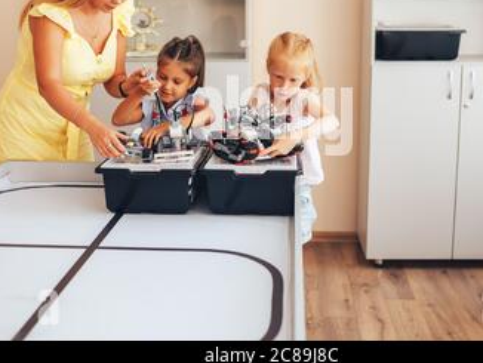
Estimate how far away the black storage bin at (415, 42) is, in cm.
324.4
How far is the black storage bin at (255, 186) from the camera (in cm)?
176.9
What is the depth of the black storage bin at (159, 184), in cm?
177.1
